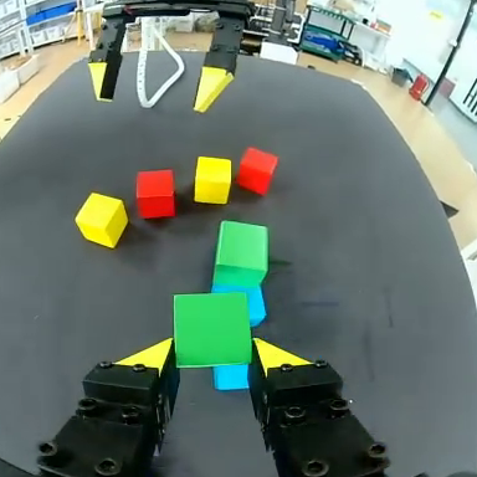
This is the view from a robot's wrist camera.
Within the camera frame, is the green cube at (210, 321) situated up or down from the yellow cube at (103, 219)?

down

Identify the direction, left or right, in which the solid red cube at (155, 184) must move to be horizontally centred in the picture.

right

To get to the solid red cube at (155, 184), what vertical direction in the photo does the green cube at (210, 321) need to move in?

up

